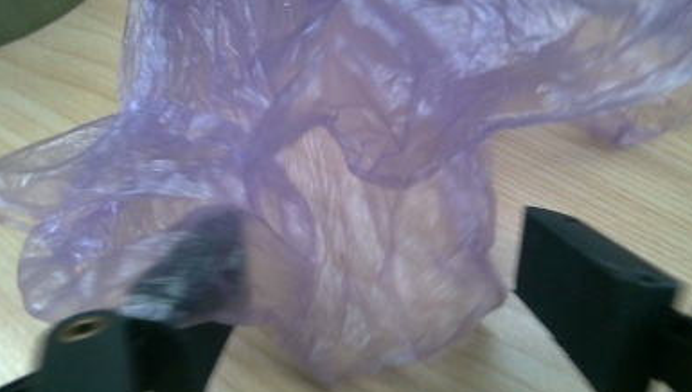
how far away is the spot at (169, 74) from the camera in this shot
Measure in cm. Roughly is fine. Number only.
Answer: 13
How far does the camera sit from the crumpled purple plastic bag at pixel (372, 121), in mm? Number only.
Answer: 119
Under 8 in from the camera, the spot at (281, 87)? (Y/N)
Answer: Y.
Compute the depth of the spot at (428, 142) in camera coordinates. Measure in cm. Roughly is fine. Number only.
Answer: 12
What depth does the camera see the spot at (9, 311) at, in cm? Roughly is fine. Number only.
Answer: 10
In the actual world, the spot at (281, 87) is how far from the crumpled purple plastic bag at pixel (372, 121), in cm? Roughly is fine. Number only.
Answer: 3
